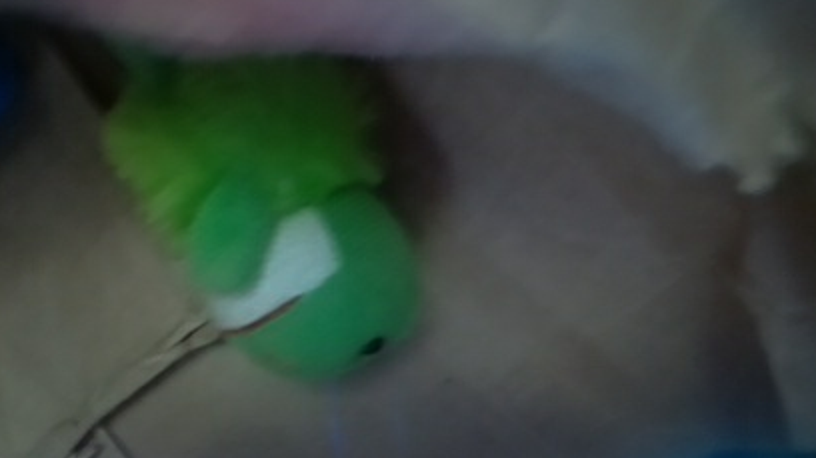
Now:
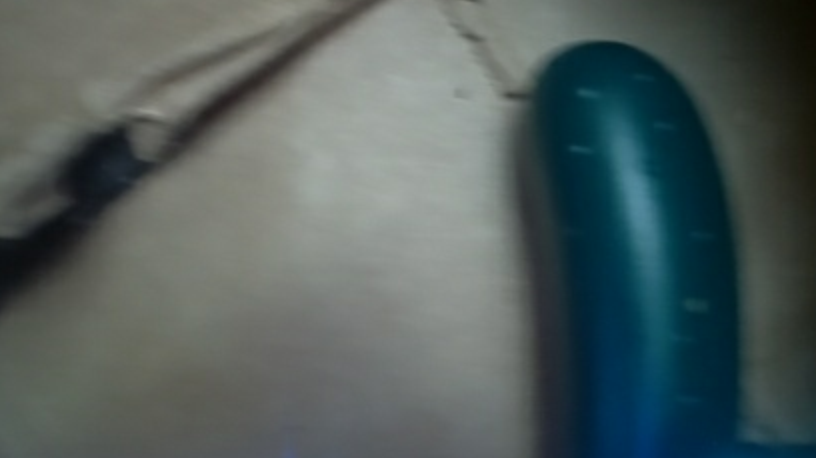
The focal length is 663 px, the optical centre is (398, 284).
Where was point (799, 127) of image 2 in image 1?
out of view
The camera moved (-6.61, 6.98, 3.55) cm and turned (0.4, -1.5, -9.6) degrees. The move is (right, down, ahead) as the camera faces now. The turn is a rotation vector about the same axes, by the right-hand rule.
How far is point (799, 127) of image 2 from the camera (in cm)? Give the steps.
In image 1: out of view, so can't triangulate
Depth ≈ 9.4 cm
